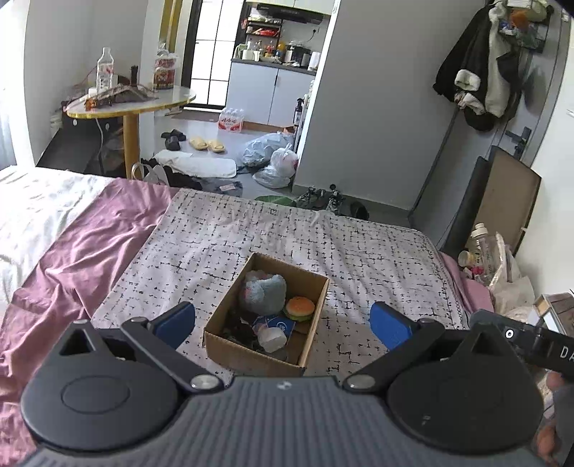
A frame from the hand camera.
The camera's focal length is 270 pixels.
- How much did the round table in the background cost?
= Can't tell from the photo
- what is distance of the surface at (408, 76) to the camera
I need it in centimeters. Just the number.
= 120.5
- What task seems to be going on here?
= Possibly putting items into or taking them out of a box
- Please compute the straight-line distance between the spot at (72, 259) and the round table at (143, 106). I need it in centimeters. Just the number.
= 51.1
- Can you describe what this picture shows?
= An open cardboard box holding a few small items sits on a patterned bed cover, with black gripper jaws in the foreground and a round table, bags and a kitchen area in the background.
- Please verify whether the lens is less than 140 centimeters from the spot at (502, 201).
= Yes
